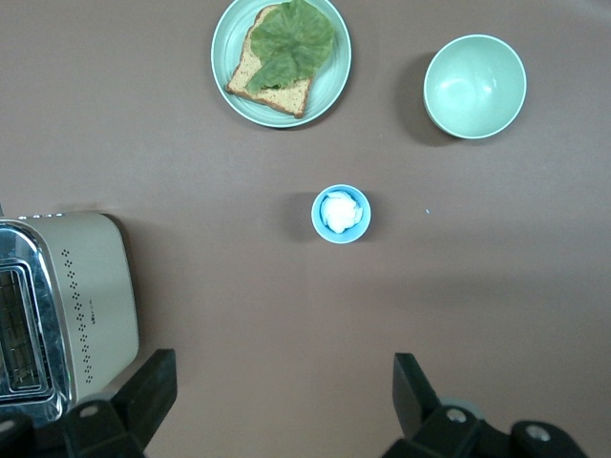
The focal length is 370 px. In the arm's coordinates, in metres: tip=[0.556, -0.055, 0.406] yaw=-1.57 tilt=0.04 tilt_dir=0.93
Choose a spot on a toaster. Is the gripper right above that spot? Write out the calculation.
Toaster: pixel (69, 324)
Spot straight below the gripper: (311, 256)
Gap right in the image ≈ -0.281 m
Gap up in the image ≈ -0.058 m
Image right, in the arm's axes = (cos(yaw), sin(yaw)) = (cos(-1.57), sin(-1.57)) = (0.001, -1.000)
Image up, in the arm's axes = (-sin(yaw), cos(yaw)) = (1.000, 0.001)
Move = gap right · image right + gap up · image up = -0.281 · (0.001, -1.000) + (-0.058) · (1.000, 0.001) = (-0.058, 0.281) m
New position = tip + move = (0.556, -0.055) + (-0.058, 0.281) = (0.498, 0.226) m
Distance to move = √((-0.058)² + 0.281²) = 0.287 m
Lined up (within 0.02 m)? 0.287 ≥ 0.02, so no
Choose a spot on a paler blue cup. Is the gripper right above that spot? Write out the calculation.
Paler blue cup: pixel (353, 233)
Spot straight below the gripper: (311, 256)
Gap right in the image ≈ 0.062 m
Gap up in the image ≈ 0.038 m
Image right, in the arm's axes = (cos(yaw), sin(yaw)) = (cos(-1.57), sin(-1.57)) = (0.001, -1.000)
Image up, in the arm's axes = (-sin(yaw), cos(yaw)) = (1.000, 0.001)
Move = gap right · image right + gap up · image up = 0.062 · (0.001, -1.000) + 0.038 · (1.000, 0.001) = (0.038, -0.062) m
New position = tip + move = (0.556, -0.055) + (0.038, -0.062) = (0.594, -0.117) m
Distance to move = √(0.038² + (-0.062)²) = 0.073 m
Lined up (within 0.02 m)? 0.073 ≥ 0.02, so no
